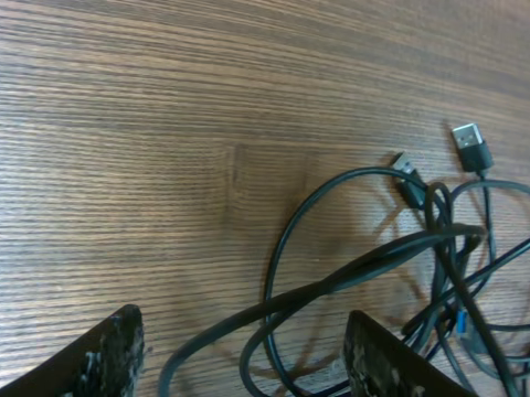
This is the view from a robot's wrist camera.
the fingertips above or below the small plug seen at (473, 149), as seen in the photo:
below
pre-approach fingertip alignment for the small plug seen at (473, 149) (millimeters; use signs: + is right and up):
134, 6
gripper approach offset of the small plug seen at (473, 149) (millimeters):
133
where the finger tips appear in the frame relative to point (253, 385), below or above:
above
